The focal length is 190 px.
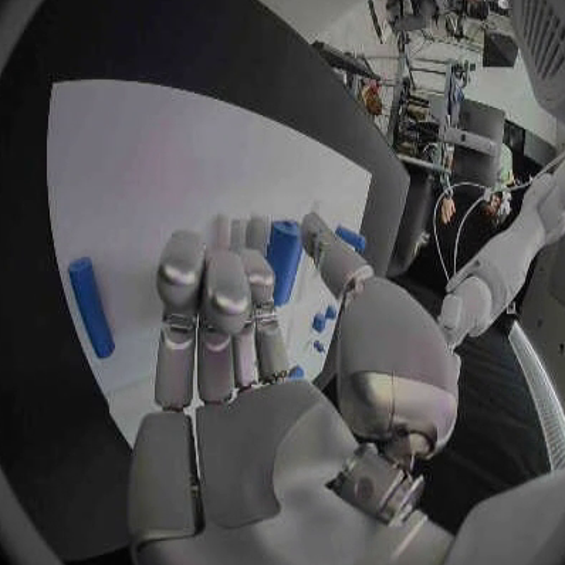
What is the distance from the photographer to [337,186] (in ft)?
0.740

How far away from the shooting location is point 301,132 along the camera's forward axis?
0.533ft

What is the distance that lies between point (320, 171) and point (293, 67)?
0.092 metres

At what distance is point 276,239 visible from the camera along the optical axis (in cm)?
15.3

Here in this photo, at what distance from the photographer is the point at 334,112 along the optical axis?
0.593 feet

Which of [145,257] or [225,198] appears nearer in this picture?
[145,257]

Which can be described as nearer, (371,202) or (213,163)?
(213,163)

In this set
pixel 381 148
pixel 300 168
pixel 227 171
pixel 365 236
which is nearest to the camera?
pixel 227 171

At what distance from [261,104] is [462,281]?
0.416 m

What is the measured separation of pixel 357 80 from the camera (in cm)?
101.9

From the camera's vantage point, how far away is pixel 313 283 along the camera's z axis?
0.257m

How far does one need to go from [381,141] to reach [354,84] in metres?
1.244

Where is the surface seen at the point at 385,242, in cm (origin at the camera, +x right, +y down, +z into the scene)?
(30.5, -9.4, 50.8)

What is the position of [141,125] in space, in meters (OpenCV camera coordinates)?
(-0.081, -0.069, 0.076)

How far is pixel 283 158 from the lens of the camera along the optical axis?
0.504 ft

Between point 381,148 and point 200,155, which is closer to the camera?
point 200,155

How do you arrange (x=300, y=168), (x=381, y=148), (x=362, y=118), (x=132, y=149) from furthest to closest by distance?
(x=381, y=148) → (x=362, y=118) → (x=300, y=168) → (x=132, y=149)

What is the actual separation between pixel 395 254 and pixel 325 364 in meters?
1.141

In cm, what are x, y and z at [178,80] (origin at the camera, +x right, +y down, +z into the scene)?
(-6.5, -9.7, 8.0)

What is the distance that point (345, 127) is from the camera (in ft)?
0.666

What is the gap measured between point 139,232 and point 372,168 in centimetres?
34.5

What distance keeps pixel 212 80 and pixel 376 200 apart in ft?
1.173

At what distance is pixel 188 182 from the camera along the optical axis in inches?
4.28
